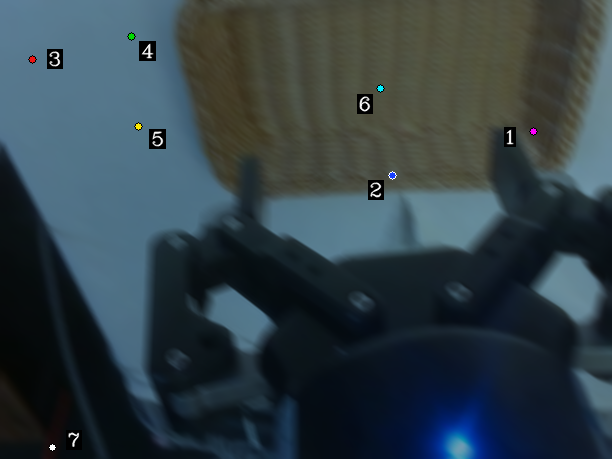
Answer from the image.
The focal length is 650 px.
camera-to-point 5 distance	59.8 cm
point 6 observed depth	54.7 cm
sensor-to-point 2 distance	56.3 cm
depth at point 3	55.3 cm
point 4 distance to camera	53.6 cm
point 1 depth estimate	55.0 cm
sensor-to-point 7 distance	106.6 cm
